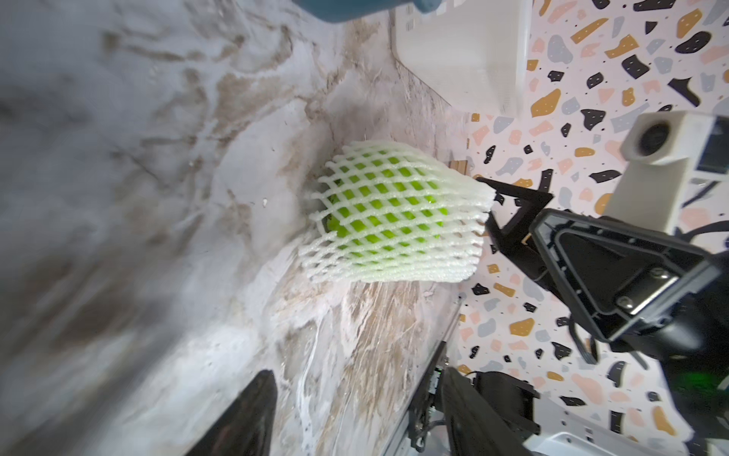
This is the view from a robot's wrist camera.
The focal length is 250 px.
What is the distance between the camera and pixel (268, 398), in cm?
I'd say 8.8 centimetres.

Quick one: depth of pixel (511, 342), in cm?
It's about 67.1 centimetres away.

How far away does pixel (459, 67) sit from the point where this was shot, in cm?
Maybe 21.0 centimetres.

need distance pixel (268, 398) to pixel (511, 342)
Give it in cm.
roughly 75.2 centimetres

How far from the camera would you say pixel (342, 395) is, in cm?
That's 20.7 centimetres.

